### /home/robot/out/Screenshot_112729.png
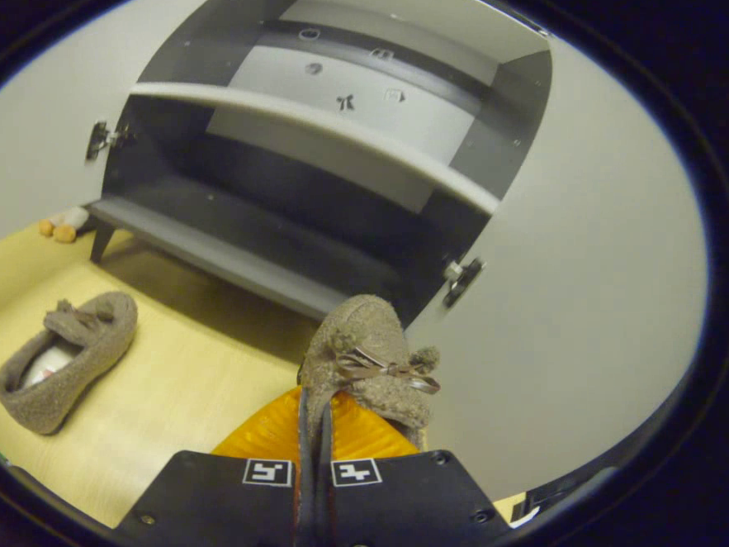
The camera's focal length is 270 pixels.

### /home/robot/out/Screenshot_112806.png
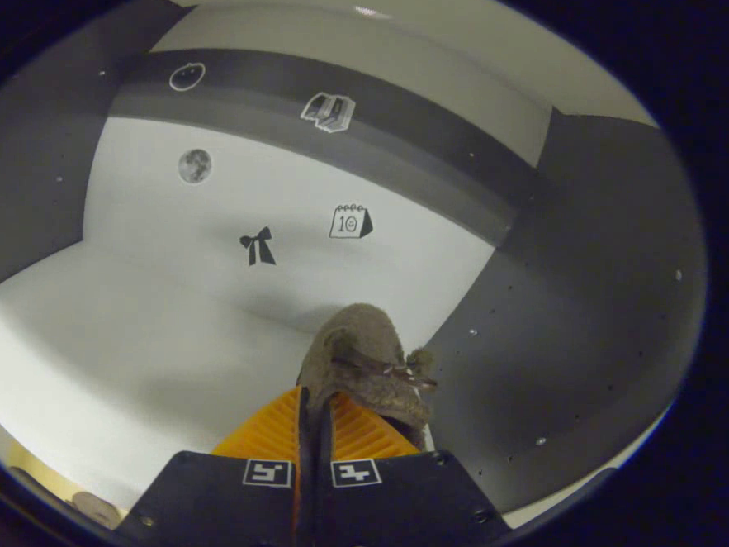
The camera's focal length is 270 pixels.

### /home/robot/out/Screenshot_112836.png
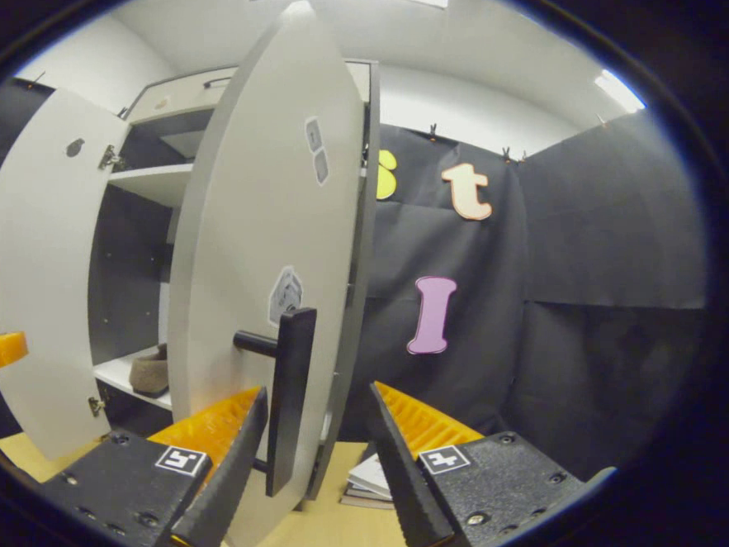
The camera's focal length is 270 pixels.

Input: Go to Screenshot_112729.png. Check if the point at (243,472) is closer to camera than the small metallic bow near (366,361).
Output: Yes
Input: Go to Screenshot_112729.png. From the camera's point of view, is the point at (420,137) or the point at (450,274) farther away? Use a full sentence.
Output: Between the point at (450,274) and the point at (420,137), the more distant from the lens is the point at (420,137).
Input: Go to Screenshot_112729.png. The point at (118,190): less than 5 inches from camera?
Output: No
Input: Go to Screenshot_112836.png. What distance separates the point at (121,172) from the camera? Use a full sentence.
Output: From where the picture was taken, the point at (121,172) is about 11.9 inches away.
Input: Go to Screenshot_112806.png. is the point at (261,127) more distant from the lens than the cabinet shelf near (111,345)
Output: Yes
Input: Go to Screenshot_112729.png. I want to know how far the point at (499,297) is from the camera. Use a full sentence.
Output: The camera is separated from the point at (499,297) by 7.9 inches.
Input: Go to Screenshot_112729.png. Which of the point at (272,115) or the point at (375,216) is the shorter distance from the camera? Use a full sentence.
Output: In the depth comparison of the point at (272,115) and the point at (375,216), the closer one is the point at (272,115).
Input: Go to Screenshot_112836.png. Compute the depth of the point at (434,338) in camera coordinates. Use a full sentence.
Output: The point at (434,338) appears at a camera distance of 32.3 inches.
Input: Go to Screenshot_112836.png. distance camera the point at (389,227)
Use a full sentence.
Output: The point at (389,227) has a depth from the camera of 32.8 inches.
